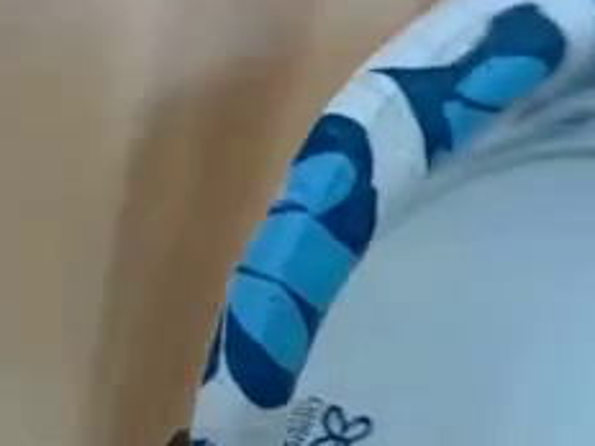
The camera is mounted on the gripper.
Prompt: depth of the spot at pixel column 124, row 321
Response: Approx. 0.153 meters

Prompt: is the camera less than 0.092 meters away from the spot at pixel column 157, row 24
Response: No

